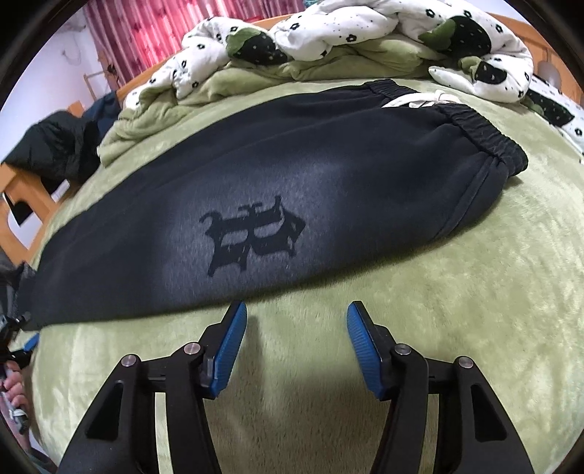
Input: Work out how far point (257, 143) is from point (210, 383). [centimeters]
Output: approximately 20.2cm
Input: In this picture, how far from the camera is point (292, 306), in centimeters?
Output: approximately 12.6cm
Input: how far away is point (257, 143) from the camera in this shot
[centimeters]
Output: approximately 19.9cm
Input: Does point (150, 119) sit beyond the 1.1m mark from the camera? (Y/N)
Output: N
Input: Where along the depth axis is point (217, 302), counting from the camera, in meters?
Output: approximately 0.134m
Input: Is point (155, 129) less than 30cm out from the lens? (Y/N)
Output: N
